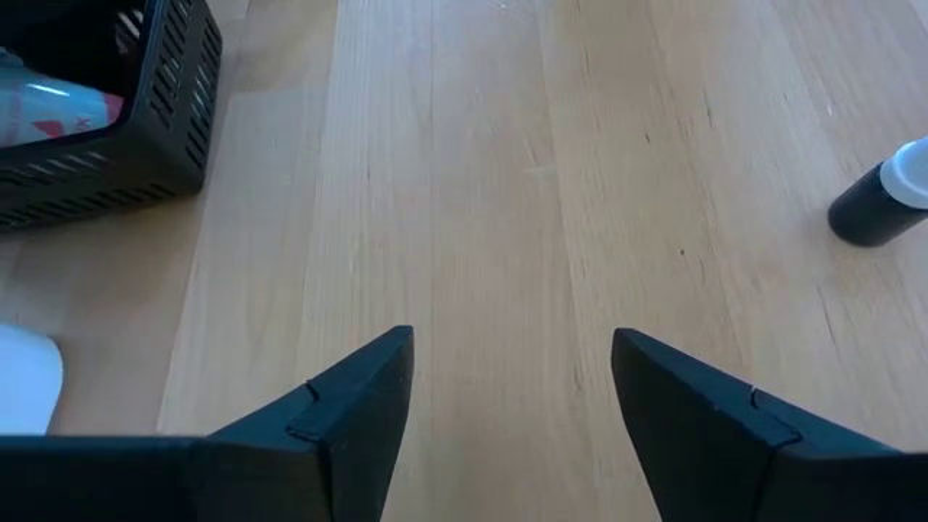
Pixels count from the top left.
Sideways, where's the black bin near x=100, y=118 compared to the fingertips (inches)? 5.5 in to the left.
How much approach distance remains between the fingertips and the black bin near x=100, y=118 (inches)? Estimated 2.9 in.
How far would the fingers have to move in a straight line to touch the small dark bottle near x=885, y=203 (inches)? About 4.5 in straight-line.
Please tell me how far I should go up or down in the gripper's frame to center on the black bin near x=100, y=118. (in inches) Offset is 1.9 in up.
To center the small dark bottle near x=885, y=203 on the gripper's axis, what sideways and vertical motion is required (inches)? Move the gripper 4.2 in to the right and 1.1 in up.
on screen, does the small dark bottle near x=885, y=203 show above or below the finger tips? In the camera image, the small dark bottle near x=885, y=203 is above the finger tips.
